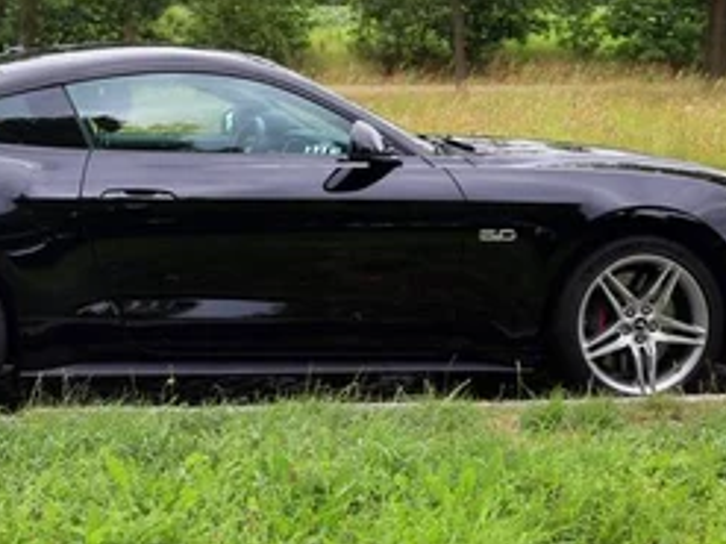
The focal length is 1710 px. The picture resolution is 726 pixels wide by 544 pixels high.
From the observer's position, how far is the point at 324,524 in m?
4.52

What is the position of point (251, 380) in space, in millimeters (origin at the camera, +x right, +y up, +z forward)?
(-476, -465, 7293)

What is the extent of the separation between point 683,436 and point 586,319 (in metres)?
1.36

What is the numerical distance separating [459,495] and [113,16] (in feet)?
127

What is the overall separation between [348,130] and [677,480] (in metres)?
2.26

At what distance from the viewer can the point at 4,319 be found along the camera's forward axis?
6.36 m

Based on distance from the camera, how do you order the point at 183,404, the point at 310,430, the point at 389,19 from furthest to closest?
the point at 389,19 → the point at 183,404 → the point at 310,430

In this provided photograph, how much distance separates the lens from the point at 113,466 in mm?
4885

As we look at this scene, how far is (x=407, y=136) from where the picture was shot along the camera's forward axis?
6.89 meters

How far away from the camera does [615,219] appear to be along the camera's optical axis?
270 inches

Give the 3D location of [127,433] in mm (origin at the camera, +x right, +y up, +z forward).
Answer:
(-738, -510, 5338)

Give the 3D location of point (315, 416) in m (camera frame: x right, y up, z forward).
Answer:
(-0.16, -0.48, 5.73)

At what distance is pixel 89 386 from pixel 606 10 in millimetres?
40236

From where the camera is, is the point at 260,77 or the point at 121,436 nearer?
the point at 121,436

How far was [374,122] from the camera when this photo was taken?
6823 mm

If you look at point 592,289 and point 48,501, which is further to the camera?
point 592,289

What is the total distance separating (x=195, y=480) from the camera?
4805mm

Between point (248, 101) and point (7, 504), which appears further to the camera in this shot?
point (248, 101)

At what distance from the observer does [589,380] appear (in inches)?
272

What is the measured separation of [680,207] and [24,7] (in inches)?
1170

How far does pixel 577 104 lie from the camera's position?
21.5 meters

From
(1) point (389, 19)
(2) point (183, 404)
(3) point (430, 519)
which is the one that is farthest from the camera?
(1) point (389, 19)

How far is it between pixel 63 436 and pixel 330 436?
2.75 feet
